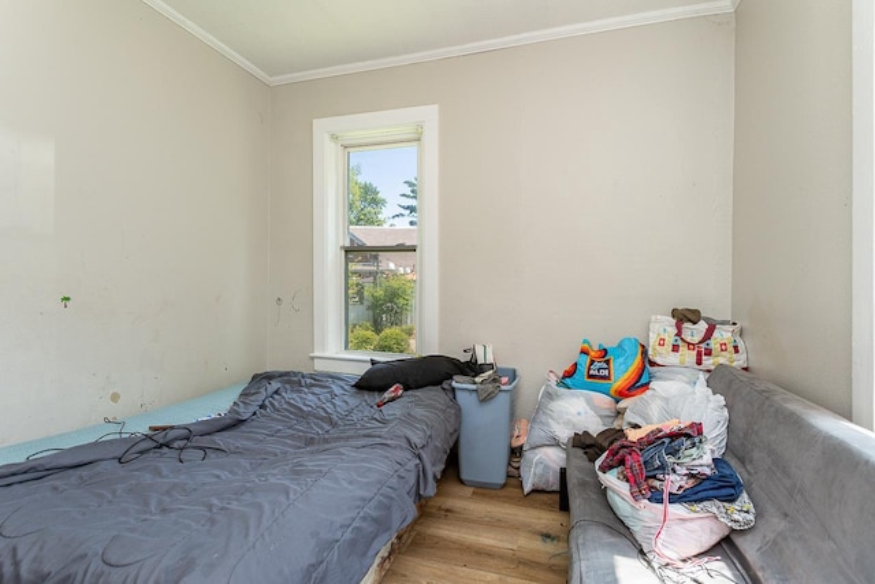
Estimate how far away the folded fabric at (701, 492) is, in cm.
133.7
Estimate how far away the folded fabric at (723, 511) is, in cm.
128.2
